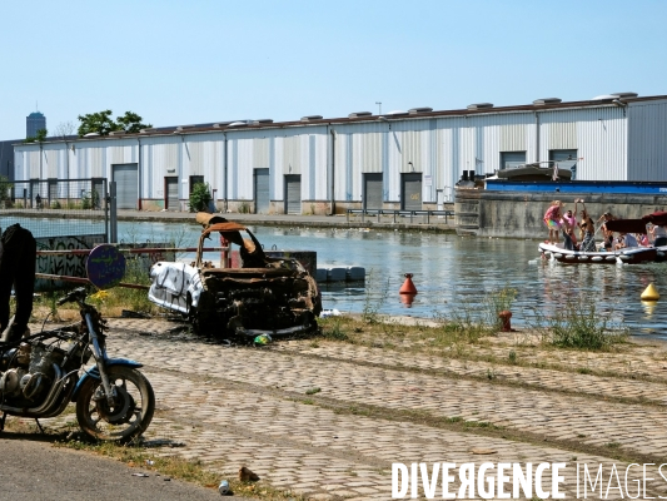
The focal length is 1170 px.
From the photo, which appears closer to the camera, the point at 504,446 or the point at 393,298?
the point at 504,446

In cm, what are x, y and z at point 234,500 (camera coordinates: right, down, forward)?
(-65, 164, 772)

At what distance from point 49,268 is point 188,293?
5861 millimetres

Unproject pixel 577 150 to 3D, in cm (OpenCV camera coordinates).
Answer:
(1345, -548, 6460)

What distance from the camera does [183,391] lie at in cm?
1246

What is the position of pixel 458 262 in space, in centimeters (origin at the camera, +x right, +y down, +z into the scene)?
(437, 42, 4100)

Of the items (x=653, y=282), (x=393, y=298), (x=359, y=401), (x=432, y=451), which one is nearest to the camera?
(x=432, y=451)

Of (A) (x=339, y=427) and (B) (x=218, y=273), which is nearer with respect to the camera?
(A) (x=339, y=427)

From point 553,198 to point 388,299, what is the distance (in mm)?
30714

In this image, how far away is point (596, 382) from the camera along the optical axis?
44.4 feet

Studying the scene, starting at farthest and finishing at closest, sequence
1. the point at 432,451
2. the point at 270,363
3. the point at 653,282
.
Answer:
1. the point at 653,282
2. the point at 270,363
3. the point at 432,451

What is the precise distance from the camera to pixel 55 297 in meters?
21.6

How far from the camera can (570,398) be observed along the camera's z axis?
1228 cm

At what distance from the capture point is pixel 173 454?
9.20 meters

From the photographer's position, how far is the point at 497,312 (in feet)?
65.5

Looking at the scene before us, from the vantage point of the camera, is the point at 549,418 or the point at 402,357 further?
the point at 402,357

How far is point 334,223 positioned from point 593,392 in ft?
181

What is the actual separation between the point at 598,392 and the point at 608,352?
383cm

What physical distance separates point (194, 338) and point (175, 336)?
42 centimetres

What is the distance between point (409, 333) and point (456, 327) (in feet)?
2.67

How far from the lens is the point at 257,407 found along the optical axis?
1151 centimetres

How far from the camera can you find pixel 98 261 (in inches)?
715

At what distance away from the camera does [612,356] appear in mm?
15990
